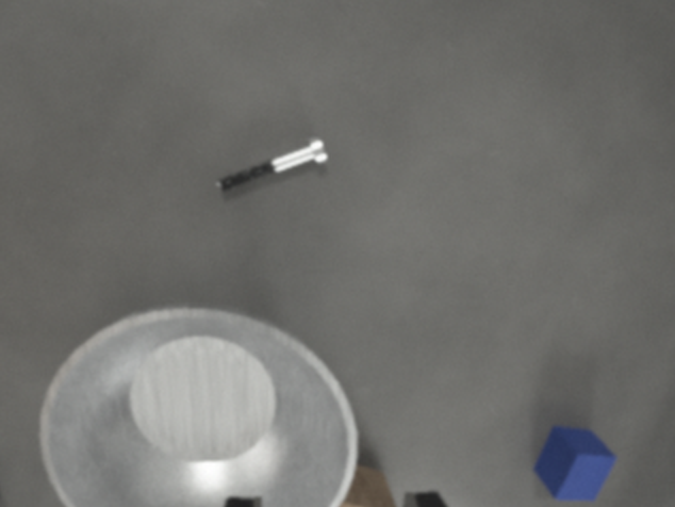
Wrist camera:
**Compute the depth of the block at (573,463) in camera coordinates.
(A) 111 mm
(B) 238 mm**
B

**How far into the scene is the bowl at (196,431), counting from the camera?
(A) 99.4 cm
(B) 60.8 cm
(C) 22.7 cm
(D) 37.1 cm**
C

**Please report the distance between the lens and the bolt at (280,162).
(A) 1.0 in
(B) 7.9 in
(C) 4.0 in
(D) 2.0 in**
B

